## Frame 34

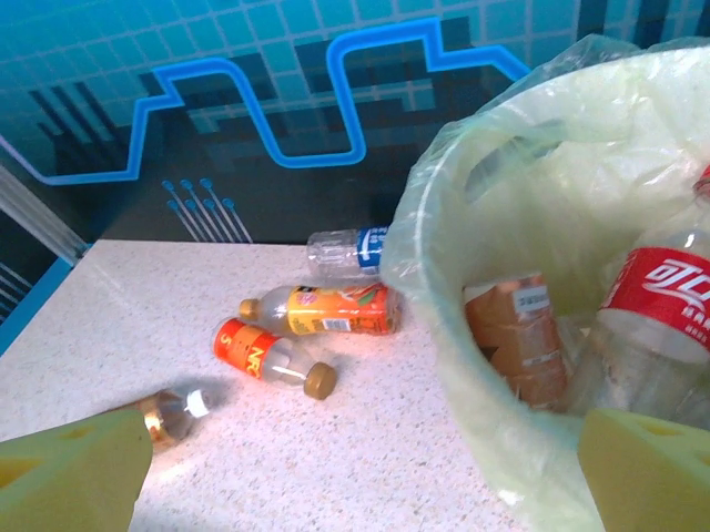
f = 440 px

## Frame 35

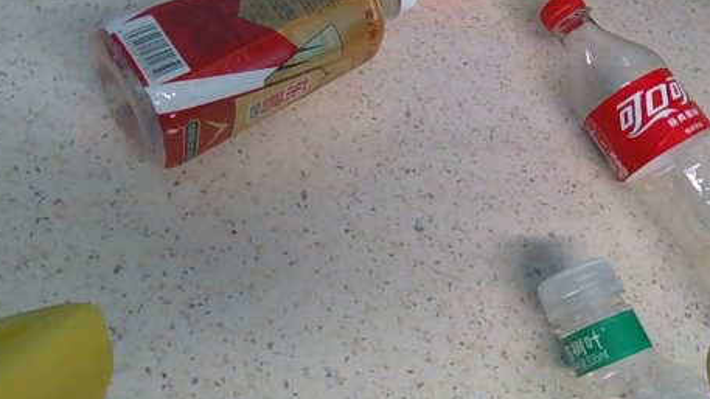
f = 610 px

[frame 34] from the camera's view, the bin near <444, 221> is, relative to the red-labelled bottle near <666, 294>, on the left.
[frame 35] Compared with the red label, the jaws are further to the left in the image.
